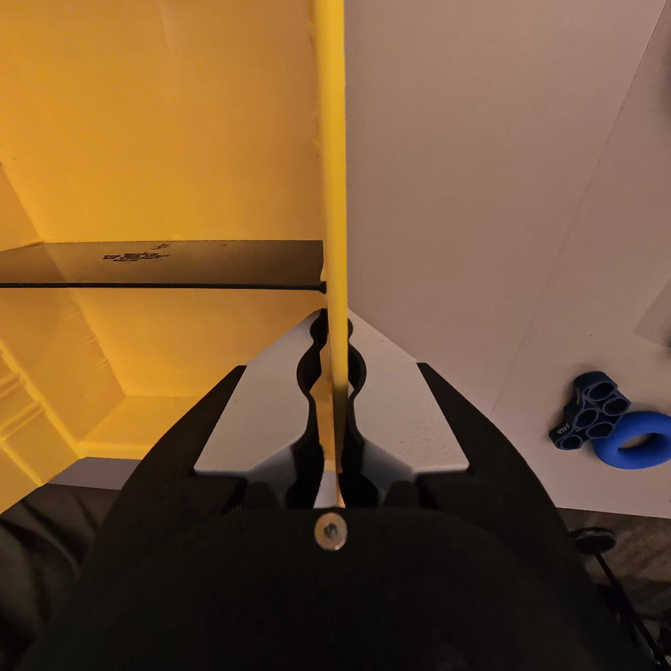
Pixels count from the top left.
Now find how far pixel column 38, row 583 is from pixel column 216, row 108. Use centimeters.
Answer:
around 60.1cm
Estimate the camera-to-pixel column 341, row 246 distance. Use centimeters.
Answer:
around 8.7cm
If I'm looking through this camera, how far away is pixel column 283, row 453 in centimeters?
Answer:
around 6.7cm
